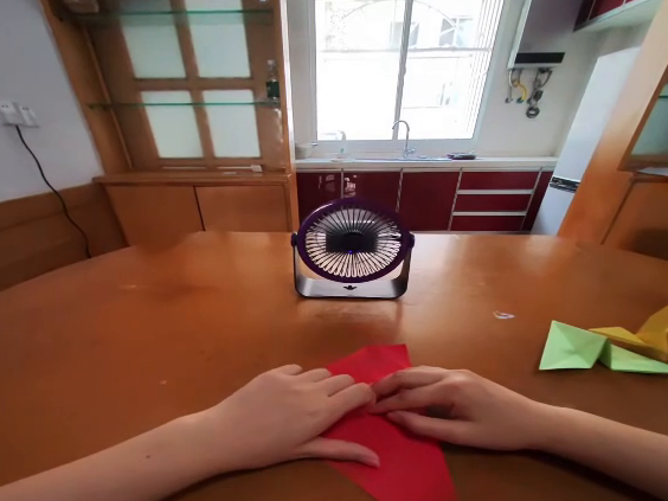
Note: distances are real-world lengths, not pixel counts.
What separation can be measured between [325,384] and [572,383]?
0.242m

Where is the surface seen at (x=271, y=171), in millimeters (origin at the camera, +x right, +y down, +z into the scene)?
(-294, -466, 1897)

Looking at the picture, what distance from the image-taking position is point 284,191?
1.796 meters

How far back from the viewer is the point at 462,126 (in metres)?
3.646

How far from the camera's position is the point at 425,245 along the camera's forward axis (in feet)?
15.307

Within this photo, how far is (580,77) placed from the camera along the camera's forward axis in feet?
11.265

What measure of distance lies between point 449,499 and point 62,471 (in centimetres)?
23.3

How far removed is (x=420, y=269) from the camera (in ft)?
13.556

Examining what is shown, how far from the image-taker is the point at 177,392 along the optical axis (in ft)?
1.050

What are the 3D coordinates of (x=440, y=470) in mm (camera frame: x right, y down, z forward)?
(74, 201, 225)

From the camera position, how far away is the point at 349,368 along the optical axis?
1.191ft

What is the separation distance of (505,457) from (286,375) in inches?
7.03

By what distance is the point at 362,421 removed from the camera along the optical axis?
0.904 ft

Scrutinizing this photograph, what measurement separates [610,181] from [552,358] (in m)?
1.874

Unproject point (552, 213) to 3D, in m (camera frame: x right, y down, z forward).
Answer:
(1.415, -0.294, 2.614)

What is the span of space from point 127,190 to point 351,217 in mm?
1611

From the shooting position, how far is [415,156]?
3442 mm

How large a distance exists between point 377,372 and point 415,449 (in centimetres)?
11.2
